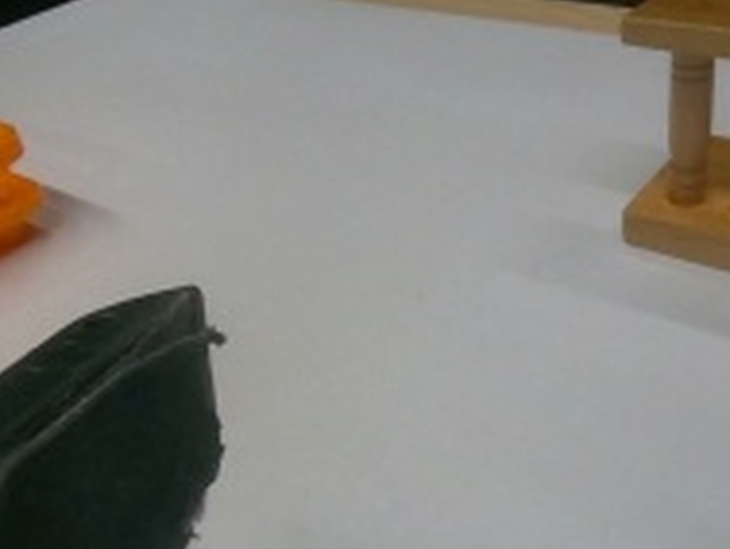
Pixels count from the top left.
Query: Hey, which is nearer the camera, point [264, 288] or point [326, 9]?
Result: point [264, 288]
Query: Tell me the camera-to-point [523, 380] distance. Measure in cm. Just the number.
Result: 25
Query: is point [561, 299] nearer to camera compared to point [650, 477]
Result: No
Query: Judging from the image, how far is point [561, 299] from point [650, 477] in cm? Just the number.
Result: 8
